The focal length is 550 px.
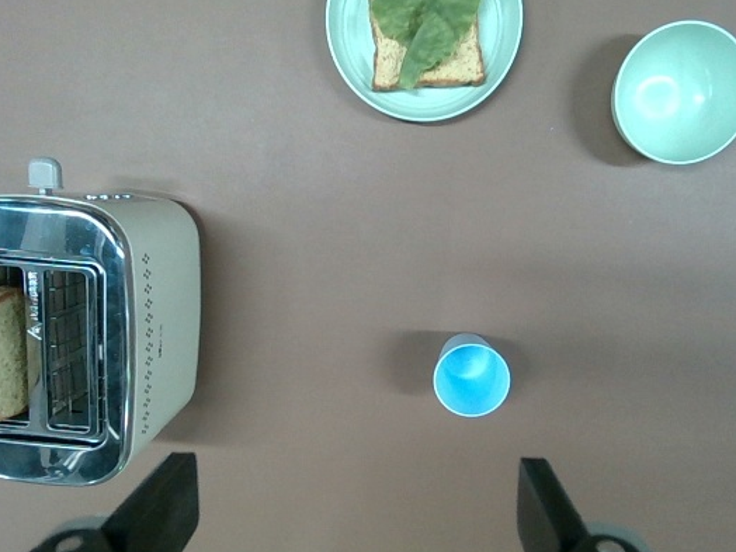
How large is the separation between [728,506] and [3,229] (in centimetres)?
82.1

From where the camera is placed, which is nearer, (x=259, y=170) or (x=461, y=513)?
(x=259, y=170)

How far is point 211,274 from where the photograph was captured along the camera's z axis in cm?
62.7

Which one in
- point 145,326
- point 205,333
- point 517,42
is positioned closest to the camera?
point 145,326

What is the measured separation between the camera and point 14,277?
0.466 m

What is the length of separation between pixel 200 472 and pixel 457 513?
0.318 m

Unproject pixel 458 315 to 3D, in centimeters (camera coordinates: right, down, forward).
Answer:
(10.4, 4.5, 61.7)

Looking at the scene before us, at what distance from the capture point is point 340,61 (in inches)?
22.00

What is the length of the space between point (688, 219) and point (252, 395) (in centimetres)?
53.6

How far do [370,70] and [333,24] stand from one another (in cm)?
5.8

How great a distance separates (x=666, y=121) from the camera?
0.557m

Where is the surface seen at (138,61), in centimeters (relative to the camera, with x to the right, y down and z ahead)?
(-24.5, -23.0, 59.3)

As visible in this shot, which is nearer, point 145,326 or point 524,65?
point 145,326

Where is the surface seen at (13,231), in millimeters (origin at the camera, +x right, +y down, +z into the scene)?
(-287, -36, 451)

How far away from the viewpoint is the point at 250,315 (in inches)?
24.88

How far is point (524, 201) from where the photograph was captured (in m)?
0.592

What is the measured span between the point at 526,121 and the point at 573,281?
0.185m

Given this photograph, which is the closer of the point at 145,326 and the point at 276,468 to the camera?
the point at 145,326

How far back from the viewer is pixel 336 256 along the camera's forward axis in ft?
2.017

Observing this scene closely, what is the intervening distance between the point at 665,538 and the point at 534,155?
49.6 cm

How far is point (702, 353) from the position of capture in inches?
23.88

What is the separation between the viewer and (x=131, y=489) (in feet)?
2.224

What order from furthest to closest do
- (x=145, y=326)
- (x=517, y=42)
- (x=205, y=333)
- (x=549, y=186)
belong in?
(x=205, y=333), (x=549, y=186), (x=517, y=42), (x=145, y=326)
